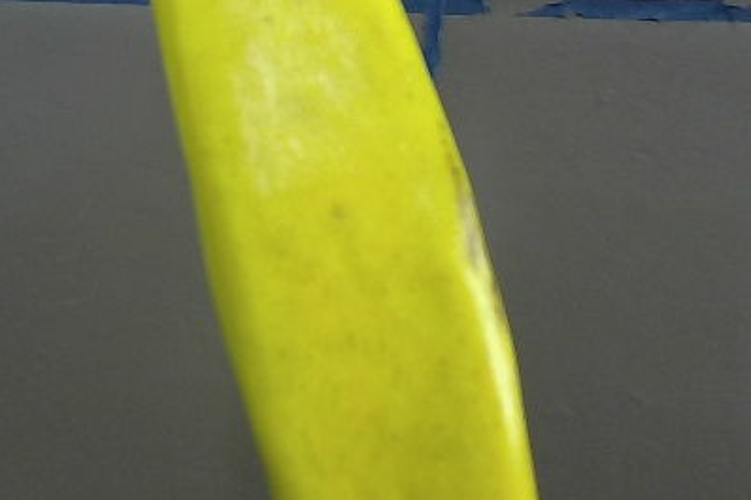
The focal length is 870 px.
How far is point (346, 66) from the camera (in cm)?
13.1
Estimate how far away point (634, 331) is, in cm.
36.6
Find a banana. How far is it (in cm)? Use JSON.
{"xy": [353, 285], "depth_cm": 12.4}
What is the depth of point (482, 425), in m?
0.123
